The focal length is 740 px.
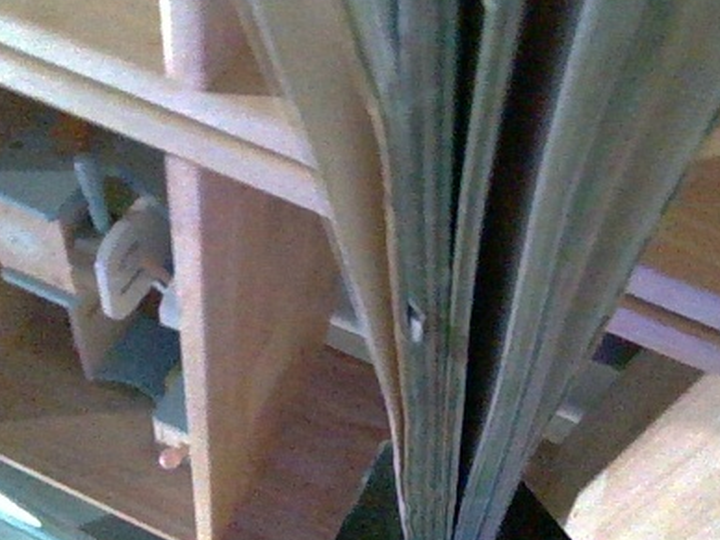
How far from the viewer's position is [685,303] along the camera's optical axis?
255 mm

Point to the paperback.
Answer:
[522, 130]

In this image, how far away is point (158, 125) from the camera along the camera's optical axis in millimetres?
281

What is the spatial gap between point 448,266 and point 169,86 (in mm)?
228

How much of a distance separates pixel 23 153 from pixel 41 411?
1.136 ft

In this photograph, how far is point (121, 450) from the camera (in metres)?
0.734

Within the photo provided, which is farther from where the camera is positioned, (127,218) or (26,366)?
(26,366)

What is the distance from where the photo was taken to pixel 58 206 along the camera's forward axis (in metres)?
0.484

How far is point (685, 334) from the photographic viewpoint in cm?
25.9

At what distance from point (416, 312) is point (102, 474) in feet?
2.379

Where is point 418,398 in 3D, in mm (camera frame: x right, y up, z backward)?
(6, -13, -73)

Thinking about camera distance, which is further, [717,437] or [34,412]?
[34,412]

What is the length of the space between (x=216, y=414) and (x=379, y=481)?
0.422m

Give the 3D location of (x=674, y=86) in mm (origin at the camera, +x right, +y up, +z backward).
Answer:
(28, 16, -66)

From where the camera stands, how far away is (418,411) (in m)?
0.073

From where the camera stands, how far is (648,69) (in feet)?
0.213

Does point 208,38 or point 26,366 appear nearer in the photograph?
point 208,38

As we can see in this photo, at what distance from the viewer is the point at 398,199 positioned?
0.221ft
